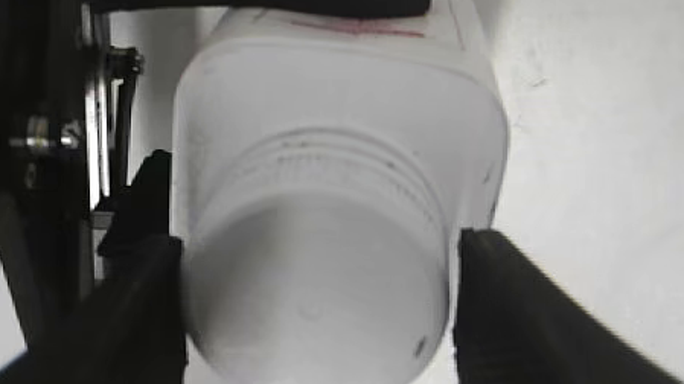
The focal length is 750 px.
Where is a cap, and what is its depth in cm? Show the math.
Position in the image: (314, 305)
Edge pixels: (185, 299), (447, 299)
Span in pixels = 447 - 185 = 262 px
Real span ~ 3.8 cm
Depth = focal length * real span / span in pixels = 750 * 3.8 / 262 = 10.9 cm
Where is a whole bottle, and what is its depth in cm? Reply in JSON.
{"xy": [342, 162], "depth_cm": 10.9}
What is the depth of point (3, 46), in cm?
14.4
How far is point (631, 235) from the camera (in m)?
0.23
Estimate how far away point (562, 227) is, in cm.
23.0
